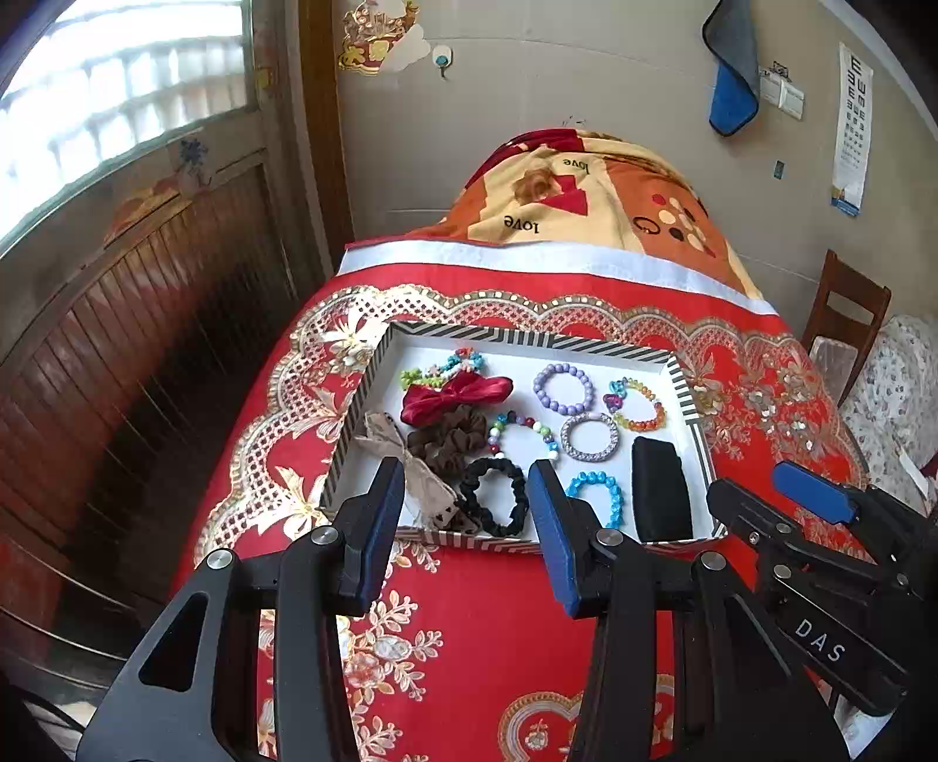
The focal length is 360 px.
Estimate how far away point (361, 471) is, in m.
0.30
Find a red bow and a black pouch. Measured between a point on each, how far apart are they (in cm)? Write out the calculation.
Red bow: at (455, 397), depth ≈ 33.1 cm
Black pouch: at (661, 497), depth ≈ 25.8 cm
Difference in the image plane ≈ 19.0 cm
Depth difference = 33.1 - 25.8 = 7.3 cm
Total distance = sqrt(difference in the image plane^2 + depth difference^2) = sqrt(19.0^2 + 7.3^2) = 20.4 cm
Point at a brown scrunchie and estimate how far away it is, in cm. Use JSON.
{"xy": [449, 440], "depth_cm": 30.8}
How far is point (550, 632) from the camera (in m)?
0.21
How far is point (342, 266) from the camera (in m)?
0.49
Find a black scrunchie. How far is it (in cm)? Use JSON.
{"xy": [491, 504], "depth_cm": 28.7}
